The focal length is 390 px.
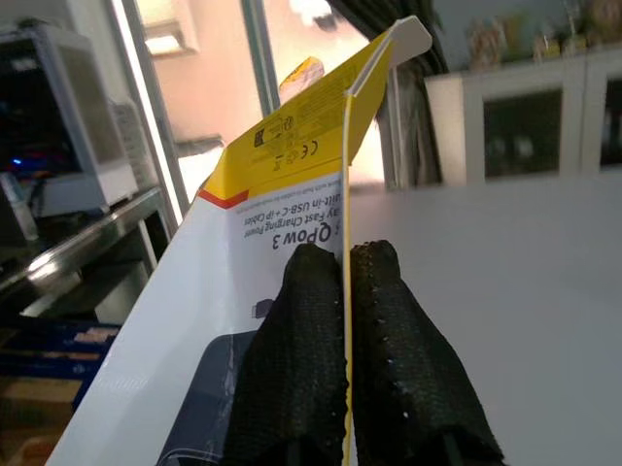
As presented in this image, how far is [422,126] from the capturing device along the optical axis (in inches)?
50.72

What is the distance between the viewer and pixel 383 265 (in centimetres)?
8.1

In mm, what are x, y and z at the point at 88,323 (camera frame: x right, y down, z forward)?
(-503, 220, 888)

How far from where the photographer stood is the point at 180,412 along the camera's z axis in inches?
4.56

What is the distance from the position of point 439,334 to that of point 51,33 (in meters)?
1.13

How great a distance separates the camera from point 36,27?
2.901ft

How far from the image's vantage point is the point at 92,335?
33.36 inches

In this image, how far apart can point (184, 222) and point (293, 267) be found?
0.291 ft

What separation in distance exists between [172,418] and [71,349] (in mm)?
846

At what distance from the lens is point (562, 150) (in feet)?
3.58

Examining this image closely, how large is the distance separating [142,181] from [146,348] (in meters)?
1.14

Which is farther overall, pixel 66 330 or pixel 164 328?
pixel 66 330

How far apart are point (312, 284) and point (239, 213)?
0.295 feet

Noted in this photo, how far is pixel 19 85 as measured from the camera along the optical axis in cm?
94.5

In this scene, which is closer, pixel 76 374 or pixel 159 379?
pixel 159 379

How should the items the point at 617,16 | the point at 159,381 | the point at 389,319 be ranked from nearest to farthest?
the point at 389,319 < the point at 159,381 < the point at 617,16

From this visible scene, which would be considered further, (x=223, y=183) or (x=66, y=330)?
(x=66, y=330)

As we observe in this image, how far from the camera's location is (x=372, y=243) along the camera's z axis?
0.10 meters

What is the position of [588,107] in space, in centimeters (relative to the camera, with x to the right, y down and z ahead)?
(73.5, -31.7, 102.7)

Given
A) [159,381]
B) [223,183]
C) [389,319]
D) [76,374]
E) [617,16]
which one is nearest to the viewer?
[389,319]

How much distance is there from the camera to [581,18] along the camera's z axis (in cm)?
113.2

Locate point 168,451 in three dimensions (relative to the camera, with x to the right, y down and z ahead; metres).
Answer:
(-0.039, 0.062, 0.107)

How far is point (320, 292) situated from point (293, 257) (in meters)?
0.02
